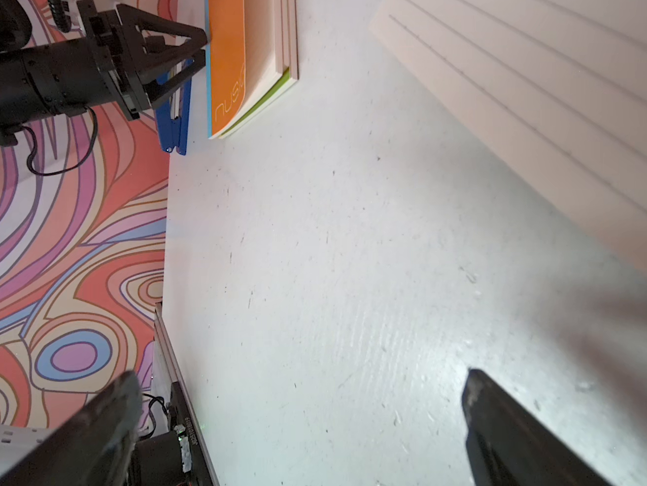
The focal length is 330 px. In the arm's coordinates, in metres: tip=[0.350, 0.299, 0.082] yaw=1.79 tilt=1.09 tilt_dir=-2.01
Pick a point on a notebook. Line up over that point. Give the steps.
Notebook: pixel (227, 33)
Going straight down, the gripper lands at: (453, 348)
Error right in the image ~ -0.203 m
Error up in the image ~ 0.220 m
Image right, in the arm's axes = (cos(yaw), sin(yaw)) = (cos(1.79), sin(1.79)) = (-0.217, 0.976)
Image up, in the arm's axes = (-sin(yaw), cos(yaw)) = (-0.976, -0.217)
Move = error right * image right + error up * image up = -0.203 * (-0.217, 0.976) + 0.220 * (-0.976, -0.217) = (-0.171, -0.246) m
Target = tip + move = (0.350, 0.299) + (-0.171, -0.246) = (0.179, 0.053) m
Distance to move = sqrt((-0.171)**2 + (-0.246)**2) = 0.300 m
Lined up before the move (within 0.02 m)? 0.300 >= 0.02, so no
